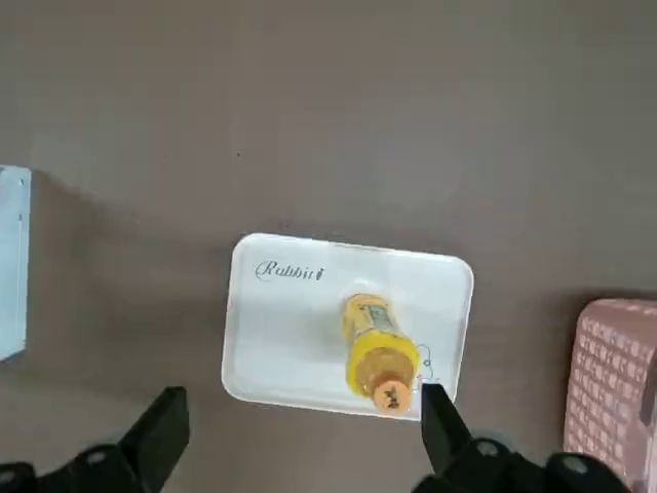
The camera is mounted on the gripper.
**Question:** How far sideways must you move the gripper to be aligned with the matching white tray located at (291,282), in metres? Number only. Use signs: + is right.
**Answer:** -0.043

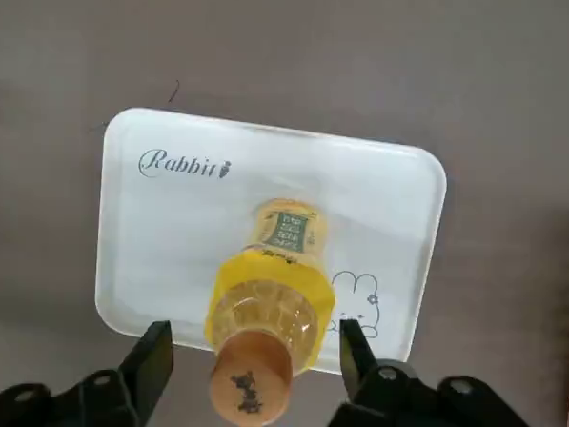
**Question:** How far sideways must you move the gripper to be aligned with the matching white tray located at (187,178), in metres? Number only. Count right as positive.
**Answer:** -0.077

